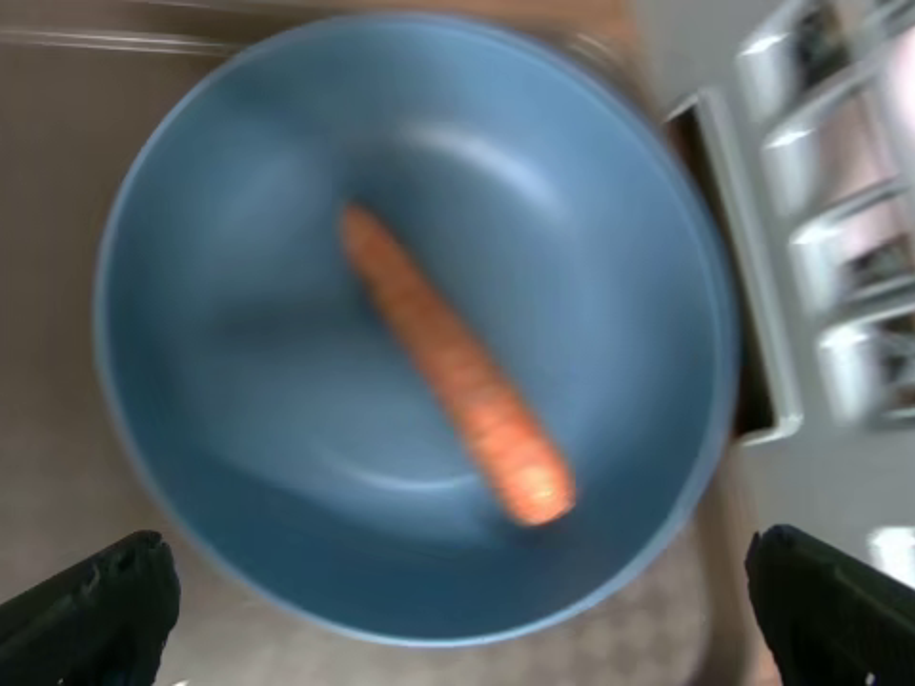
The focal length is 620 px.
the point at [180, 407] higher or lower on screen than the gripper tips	higher
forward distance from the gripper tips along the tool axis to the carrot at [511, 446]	10.0 centimeters
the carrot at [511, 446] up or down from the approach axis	down
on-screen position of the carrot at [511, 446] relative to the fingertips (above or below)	above
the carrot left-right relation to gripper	right
